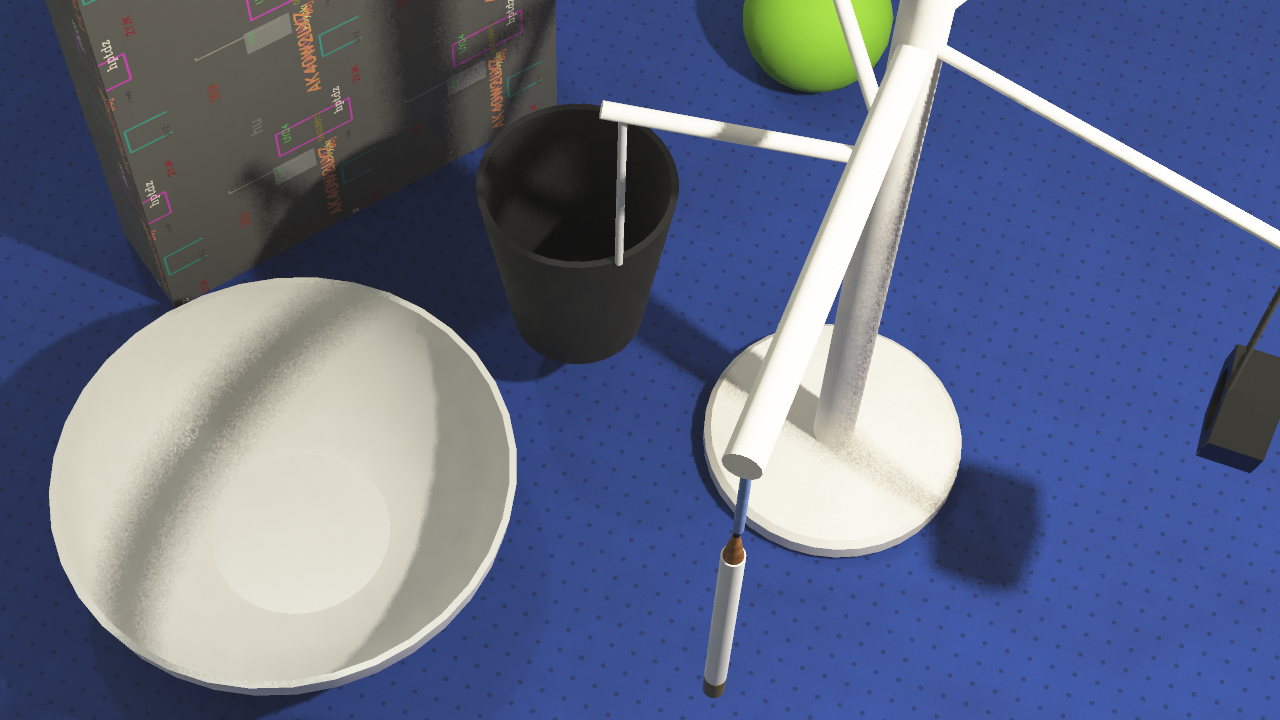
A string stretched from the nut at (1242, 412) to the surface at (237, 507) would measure 0.445 m.
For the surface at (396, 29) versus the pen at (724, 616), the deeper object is the surface at (396, 29).
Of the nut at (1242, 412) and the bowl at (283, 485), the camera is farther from the bowl.
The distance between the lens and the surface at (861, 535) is 0.899 m.
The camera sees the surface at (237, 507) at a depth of 0.909 m.
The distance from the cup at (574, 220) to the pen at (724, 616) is 0.269 m.
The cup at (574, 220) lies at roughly 0.911 m from the camera.
